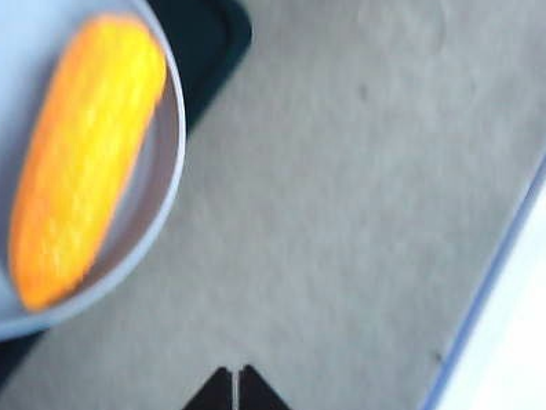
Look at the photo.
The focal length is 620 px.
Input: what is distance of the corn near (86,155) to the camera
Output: About 0.272 metres
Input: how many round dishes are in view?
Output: There is one round dish in view.
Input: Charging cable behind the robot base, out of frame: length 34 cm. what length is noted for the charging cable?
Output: The charging cable is noted as 34 cm long.
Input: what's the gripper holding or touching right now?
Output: Nothing, it's empty.
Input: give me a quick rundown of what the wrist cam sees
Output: A yellow-orange, elongated item that looks like corn sits in a pale round dish at the upper left, with something dark and flat under the dish. The rest is mostly a plain grey surface, with a blue-edged white area on the right. The dark gripper tips show at the bottom edge, and the image is a bit blurry.
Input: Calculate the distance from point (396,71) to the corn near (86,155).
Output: About 0.221 metres
